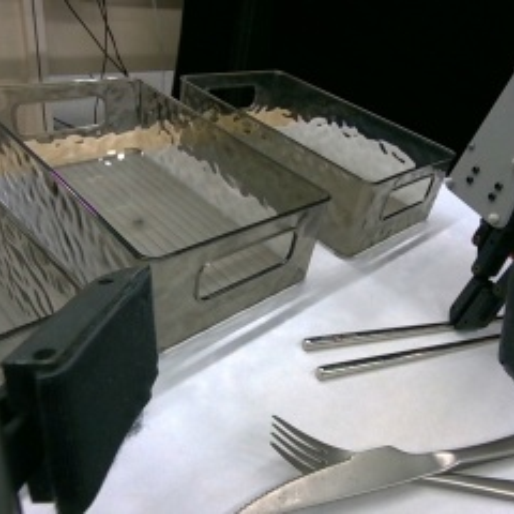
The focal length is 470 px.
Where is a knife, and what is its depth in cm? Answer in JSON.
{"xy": [382, 465], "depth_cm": 24.1}
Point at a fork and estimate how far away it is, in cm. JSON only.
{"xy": [307, 452], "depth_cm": 24.4}
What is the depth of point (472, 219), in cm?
52.6
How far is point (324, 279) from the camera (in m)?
0.379
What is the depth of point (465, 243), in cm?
47.6
